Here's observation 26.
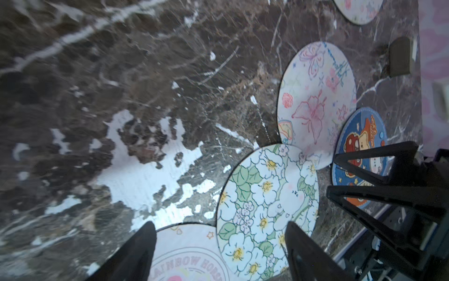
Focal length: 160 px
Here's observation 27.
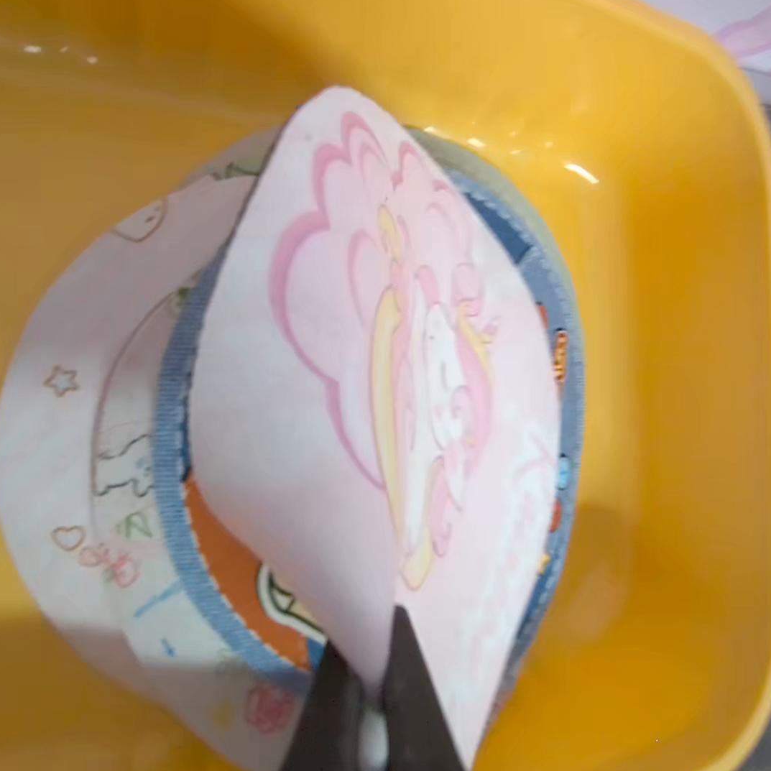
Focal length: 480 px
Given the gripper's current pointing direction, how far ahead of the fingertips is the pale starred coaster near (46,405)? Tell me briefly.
The pale starred coaster near (46,405) is 5.6cm ahead.
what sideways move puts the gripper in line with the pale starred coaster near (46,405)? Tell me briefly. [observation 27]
For the pale starred coaster near (46,405): 9.3cm to the left.
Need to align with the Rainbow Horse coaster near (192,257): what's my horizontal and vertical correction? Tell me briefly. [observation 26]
Needs 3.1cm to the left and 10.5cm down to point at the Rainbow Horse coaster near (192,257).
